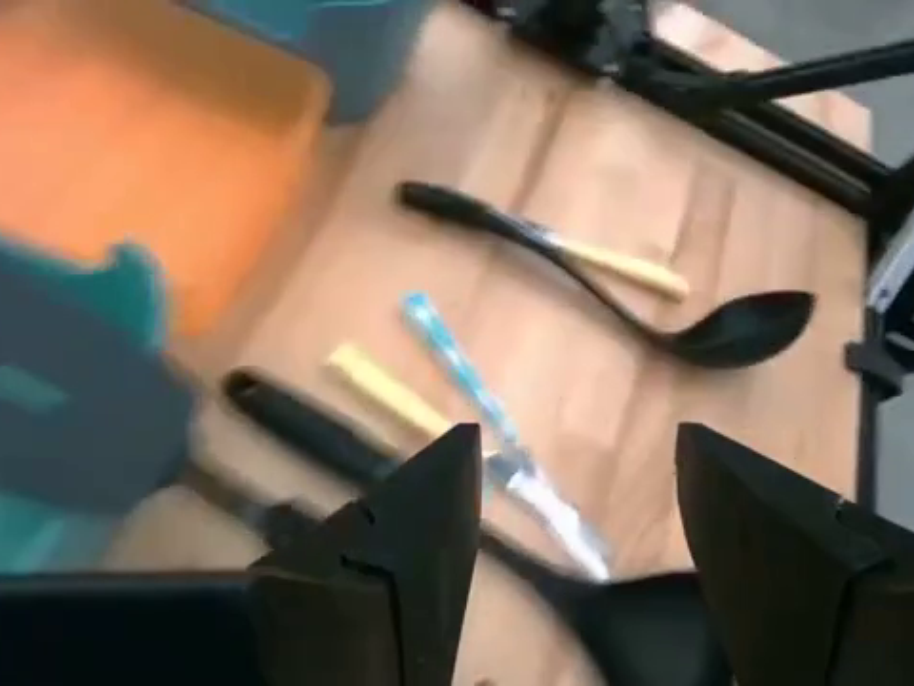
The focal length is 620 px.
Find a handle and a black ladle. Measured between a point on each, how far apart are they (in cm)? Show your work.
Handle: pixel (631, 267), depth ≈ 49.4 cm
Black ladle: pixel (755, 324), depth ≈ 45.1 cm
Difference across the image ≈ 9.6 cm
Depth difference = 49.4 - 45.1 = 4.3 cm
Distance = sqrt(difference across the image^2 + depth difference^2) = sqrt(9.6^2 + 4.3^2) = 10.5 cm
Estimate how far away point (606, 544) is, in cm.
39.8
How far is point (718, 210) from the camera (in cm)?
56.7
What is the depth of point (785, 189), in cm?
61.2
